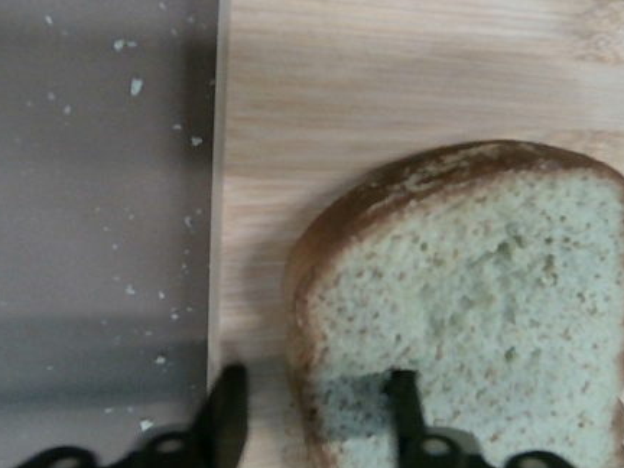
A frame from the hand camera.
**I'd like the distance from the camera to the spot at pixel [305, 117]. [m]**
I'd say 0.134 m.

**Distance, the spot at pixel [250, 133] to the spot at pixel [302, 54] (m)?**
They're about 0.022 m apart.

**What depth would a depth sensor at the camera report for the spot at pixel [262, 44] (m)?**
The depth is 0.124 m.

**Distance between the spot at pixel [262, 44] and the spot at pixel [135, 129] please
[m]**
About 0.038 m apart.

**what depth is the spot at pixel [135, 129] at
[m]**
Close to 0.137 m.

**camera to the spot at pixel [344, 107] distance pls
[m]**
It's 0.135 m away.

